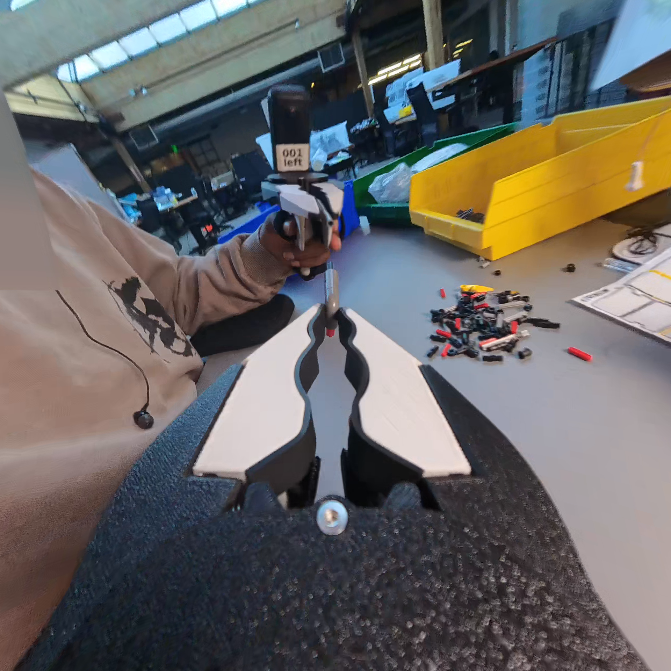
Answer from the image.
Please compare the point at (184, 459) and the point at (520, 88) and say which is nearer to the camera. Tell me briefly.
The point at (184, 459).
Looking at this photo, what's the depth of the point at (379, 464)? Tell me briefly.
Close to 0.07 metres.
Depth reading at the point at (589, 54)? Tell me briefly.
Its depth is about 3.68 metres.
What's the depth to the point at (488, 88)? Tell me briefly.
It's 3.37 metres away.
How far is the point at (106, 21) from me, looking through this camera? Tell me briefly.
Roughly 3.49 metres from the viewpoint.
